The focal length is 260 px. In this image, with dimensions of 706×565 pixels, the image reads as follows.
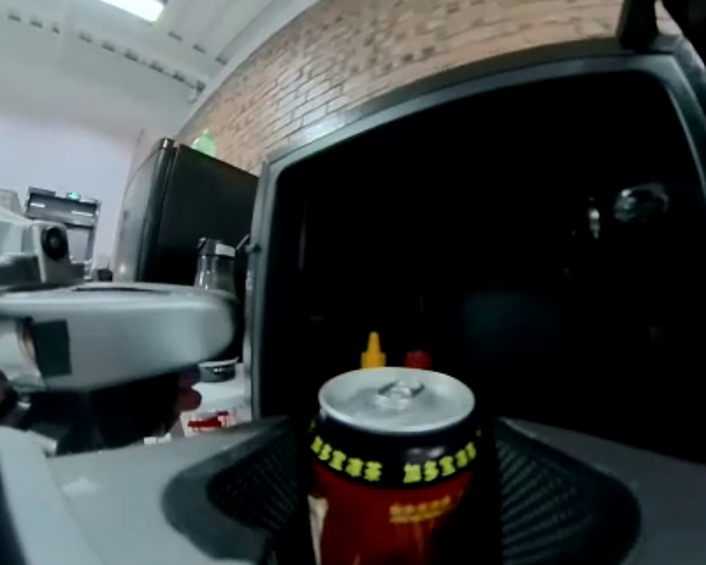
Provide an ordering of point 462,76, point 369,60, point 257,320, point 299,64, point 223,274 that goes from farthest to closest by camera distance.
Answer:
1. point 299,64
2. point 369,60
3. point 223,274
4. point 257,320
5. point 462,76

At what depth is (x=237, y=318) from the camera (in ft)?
0.33

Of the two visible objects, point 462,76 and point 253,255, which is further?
point 253,255

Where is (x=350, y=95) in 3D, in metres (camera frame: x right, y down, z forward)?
(-0.023, -0.593, 0.750)

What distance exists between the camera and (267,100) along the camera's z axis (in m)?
1.09

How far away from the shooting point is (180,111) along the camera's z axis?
2124 mm

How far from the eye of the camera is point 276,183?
0.26m

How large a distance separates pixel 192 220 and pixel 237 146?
0.87 metres

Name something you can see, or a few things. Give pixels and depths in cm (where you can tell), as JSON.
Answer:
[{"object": "yellow cap", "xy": [374, 351], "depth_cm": 31.1}, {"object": "red drink can", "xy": [394, 513]}]

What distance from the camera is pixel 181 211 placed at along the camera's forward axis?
1.750 ft

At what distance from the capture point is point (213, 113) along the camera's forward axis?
1608mm

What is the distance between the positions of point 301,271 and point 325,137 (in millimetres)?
132

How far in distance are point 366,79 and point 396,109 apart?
745 millimetres

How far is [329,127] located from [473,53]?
2.007 ft

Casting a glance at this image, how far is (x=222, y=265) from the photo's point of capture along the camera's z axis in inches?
18.28

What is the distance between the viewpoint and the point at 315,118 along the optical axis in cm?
84.4

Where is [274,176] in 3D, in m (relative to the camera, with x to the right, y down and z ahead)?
(-0.081, -0.108, 0.262)

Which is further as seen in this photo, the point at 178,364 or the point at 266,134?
the point at 266,134
